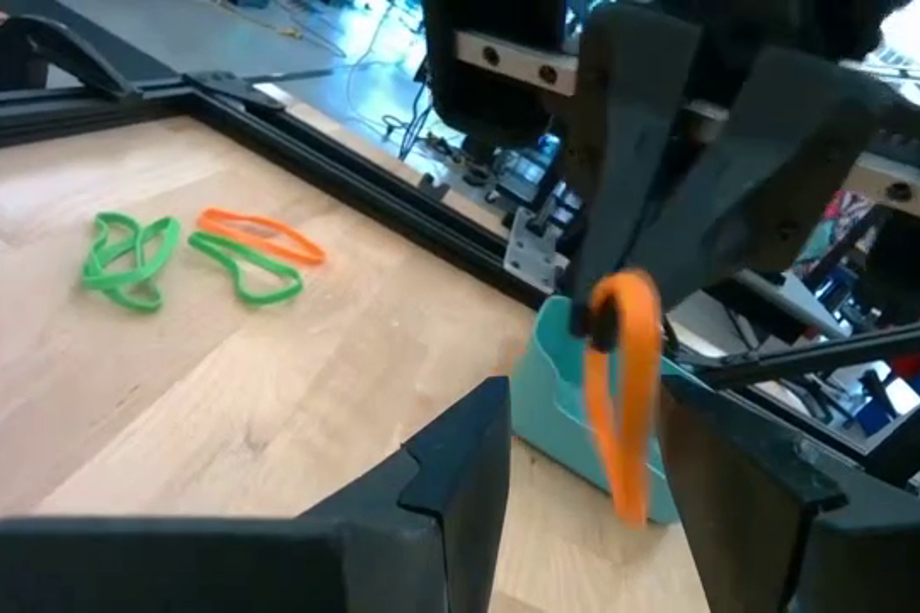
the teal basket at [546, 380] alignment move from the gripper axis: Left by 0.1 centimetres, down by 8.7 centimetres.
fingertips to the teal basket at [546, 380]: 20.2 centimetres.
